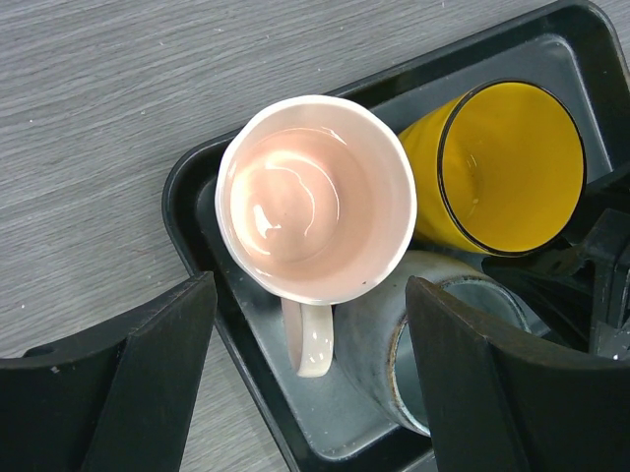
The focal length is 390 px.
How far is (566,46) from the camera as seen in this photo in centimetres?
29.7

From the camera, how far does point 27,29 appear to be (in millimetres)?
209

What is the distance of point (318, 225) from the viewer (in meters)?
0.239

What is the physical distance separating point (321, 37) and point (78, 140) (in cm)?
16.1

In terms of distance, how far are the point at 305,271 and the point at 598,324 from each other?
0.139 metres

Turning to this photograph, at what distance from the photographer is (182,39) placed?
229 mm

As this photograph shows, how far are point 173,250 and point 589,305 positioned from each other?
22.6 centimetres

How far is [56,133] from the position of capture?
8.42 inches

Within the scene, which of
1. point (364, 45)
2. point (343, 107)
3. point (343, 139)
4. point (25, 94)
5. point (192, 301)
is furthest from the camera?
point (364, 45)

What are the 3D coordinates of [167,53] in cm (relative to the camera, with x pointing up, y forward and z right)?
(10.9, 22.7, -8.7)

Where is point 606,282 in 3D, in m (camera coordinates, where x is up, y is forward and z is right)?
(-0.018, 0.149, 0.114)

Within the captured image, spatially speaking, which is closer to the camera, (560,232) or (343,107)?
(343,107)

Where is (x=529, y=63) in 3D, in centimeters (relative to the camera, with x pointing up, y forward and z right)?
(13.2, 28.9, 16.2)

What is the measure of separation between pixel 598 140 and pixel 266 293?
11.38 inches

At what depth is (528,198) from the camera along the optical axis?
225 mm

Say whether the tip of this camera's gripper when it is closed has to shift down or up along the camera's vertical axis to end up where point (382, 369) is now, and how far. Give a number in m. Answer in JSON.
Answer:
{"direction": "down", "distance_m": 0.044}

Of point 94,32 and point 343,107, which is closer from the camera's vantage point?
point 343,107

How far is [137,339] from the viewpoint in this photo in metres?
0.084

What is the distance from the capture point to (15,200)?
210 mm

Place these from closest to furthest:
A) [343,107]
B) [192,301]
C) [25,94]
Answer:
[192,301] < [343,107] < [25,94]

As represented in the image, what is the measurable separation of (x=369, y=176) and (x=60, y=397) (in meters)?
0.158

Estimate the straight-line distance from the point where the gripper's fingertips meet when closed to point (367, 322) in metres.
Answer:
0.056

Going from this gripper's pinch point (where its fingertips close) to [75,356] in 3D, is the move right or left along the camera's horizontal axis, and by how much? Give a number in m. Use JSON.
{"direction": "left", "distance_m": 0.041}

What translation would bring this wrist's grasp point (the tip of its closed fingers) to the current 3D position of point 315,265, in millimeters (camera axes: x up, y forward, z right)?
(1, 71, 2)

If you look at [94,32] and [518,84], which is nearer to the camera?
[518,84]

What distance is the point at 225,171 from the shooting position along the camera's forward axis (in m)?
0.152

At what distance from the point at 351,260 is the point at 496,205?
0.120 m
